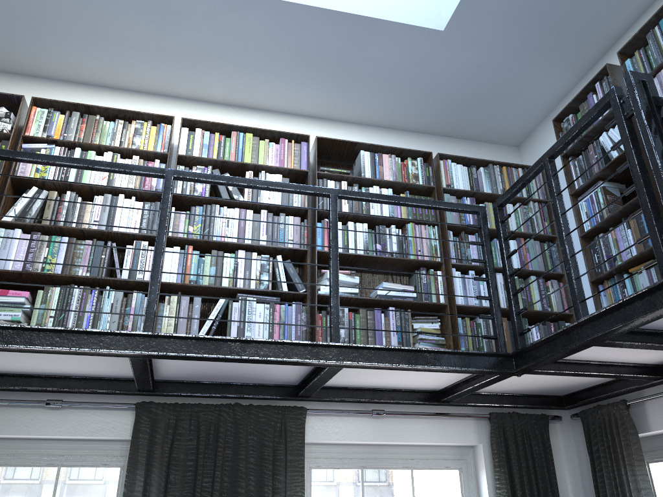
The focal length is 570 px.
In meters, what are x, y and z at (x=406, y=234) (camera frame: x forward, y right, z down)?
(3.80, 0.49, 0.06)

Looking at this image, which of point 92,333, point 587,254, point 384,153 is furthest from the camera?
point 384,153

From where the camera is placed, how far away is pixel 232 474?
120 inches

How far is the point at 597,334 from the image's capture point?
2.22 m

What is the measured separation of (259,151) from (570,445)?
2774 mm

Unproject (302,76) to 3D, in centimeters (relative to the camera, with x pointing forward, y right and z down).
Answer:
(396, -20, -103)

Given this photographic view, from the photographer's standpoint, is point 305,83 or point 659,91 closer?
point 659,91

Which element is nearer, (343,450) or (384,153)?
(343,450)

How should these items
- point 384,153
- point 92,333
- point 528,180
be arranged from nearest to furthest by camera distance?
point 92,333 → point 528,180 → point 384,153

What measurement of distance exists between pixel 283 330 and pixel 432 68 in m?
2.02

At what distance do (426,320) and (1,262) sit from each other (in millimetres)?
2442

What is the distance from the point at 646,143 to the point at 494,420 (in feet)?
6.83

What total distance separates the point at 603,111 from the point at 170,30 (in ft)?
8.36

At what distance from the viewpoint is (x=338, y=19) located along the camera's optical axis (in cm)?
351

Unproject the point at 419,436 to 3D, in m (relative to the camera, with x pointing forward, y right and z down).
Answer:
(3.48, 0.53, 1.28)

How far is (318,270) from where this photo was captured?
150 inches

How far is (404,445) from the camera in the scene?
3563 millimetres

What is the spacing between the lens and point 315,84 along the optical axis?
4034mm

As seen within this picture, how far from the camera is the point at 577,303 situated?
2.39 metres

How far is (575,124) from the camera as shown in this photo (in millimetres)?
2524

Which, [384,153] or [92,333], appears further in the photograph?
[384,153]

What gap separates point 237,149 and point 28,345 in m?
1.85

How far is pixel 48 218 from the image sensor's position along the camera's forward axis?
128 inches
